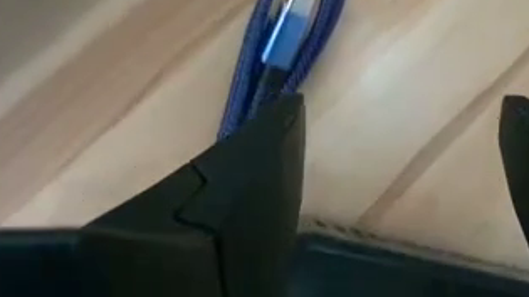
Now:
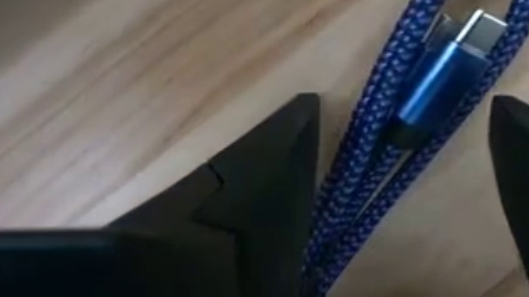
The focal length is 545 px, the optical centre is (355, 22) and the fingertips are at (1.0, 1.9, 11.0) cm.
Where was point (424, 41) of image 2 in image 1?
[270, 15]
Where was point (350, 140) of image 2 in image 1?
[235, 83]
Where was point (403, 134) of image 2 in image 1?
[267, 72]
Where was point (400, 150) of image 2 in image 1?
[269, 84]
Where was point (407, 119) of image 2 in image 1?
[267, 62]
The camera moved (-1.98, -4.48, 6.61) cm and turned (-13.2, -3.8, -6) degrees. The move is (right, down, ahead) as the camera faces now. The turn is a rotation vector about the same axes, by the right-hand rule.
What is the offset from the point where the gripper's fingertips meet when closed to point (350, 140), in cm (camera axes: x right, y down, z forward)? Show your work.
Match in image 1: (235, 83)
Lens distortion: small
Corrected for the turn = (235, 83) rotated by (13.2, 3.8, 6) degrees = (273, -54)
Parallax in y = -54 - 140 = -194 px
Pixels from centre = -54 - 22 = -76 px
Depth = (focal length * move down - pixels from centre * move ahead) / parallax = (545 * (-4.48) - (-76) * 6.61) / (-194) = (-2441.6 - (-502.36)) / (-194) = -1939.24 / (-194) = 10.0 cm
Right of the camera = (x - centre x) * depth / focal length = (350 - 355) * 10.0 / 545 = -0.1 cm
Down from the camera = (y - centre y) * depth / focal length = (140 - 22) * 10.0 / 545 = 2.2 cm
Offset = (right, down, depth) - fingertips = (-0.1, 2.2, 10.0) - (1.0, 1.9, 11.0) = (-1.1, 0.3, -1.0) cm
If I closed now, would that point be between the fingertips? yes
